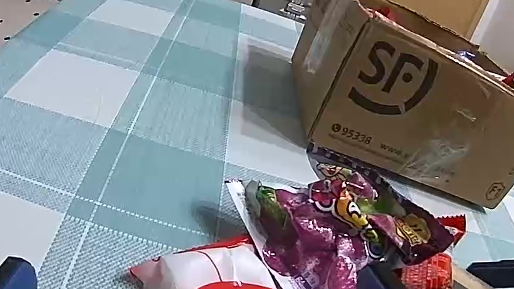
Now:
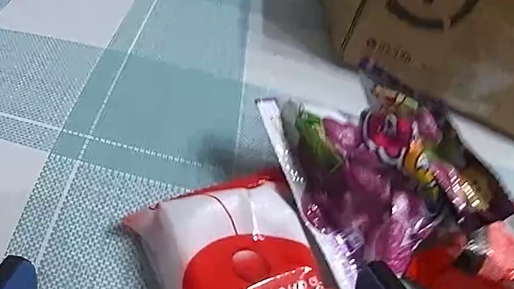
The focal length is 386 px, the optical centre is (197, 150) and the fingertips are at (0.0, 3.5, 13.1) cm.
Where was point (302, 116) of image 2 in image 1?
[259, 190]
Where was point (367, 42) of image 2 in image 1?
[332, 127]
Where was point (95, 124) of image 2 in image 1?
[102, 193]
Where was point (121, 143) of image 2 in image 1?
[125, 210]
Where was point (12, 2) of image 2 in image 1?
[24, 77]
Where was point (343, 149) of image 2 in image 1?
[291, 210]
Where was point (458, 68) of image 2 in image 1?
[414, 145]
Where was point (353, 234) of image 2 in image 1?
[309, 276]
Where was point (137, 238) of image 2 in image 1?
[140, 286]
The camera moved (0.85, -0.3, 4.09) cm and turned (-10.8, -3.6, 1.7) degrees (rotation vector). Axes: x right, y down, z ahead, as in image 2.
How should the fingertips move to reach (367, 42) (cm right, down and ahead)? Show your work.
Same point in image 1: (332, 127)
Lens distortion: too large to triangulate
Estimated depth ≈ 23.7 cm
Right of the camera ≈ 11.6 cm
Down from the camera ≈ -7.3 cm
Offset = (right, down, depth) − fingertips = (11.6, -7.3, 23.7) − (0.0, 3.5, 13.1) = (11.6, -10.8, 10.6) cm
Between the fingers? no
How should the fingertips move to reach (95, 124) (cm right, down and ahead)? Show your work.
Same point in image 1: (102, 193)
Lens distortion: small
Corrected for the turn = (102, 193) rotated by (10.8, 3.6, -1.7) degrees = (128, 122)
Parallax in x = 128 − 95 = 33 px
Pixels from centre = 128 − 197 = -69 px
Depth = (focal length × move right − pixels from centre × move ahead) / parallax = (386 × 0.85 − (-69) × 4.09) / 33 = (328.1 − (-282.21)) / 33 = 610.31 / 33 = 18.5 cm
Right of the camera = (x − centre x) × depth / focal length = (95 − 197) × 18.5 / 386 = -4.9 cm
Down from the camera = (y − centre y) × depth / focal length = (124 − 150) × 18.5 / 386 = -1.2 cm
Offset = (right, down, depth) − fingertips = (-4.9, -1.2, 18.5) − (0.0, 3.5, 13.1) = (-4.9, -4.7, 5.4) cm
Between the fingers? no
